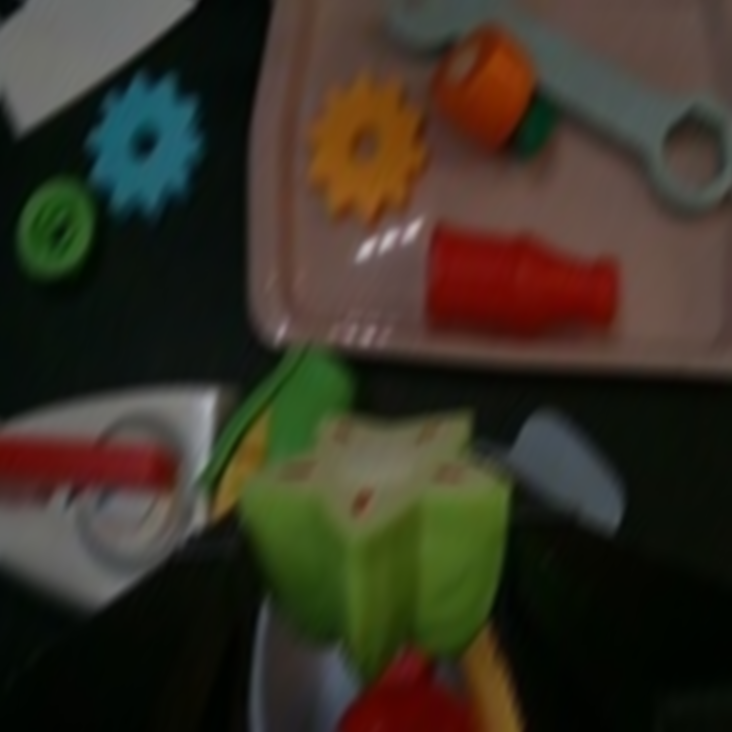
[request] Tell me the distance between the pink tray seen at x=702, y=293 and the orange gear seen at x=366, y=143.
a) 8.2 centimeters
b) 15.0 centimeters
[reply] b
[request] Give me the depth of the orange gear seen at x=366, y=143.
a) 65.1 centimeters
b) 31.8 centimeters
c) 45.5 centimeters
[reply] b
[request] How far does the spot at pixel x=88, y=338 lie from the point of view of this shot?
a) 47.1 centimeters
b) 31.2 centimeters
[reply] b
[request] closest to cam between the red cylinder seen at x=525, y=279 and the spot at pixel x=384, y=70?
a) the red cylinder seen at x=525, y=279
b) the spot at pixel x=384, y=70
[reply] a
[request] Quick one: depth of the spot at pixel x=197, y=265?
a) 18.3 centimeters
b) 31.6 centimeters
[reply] b
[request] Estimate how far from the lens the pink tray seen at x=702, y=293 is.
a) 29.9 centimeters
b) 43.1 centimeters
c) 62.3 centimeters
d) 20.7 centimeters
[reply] a
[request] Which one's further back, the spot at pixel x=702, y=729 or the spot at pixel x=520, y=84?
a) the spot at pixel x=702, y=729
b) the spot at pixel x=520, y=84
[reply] b
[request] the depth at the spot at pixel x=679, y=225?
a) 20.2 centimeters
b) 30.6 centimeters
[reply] b
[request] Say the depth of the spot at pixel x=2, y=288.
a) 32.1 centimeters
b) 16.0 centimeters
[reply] a
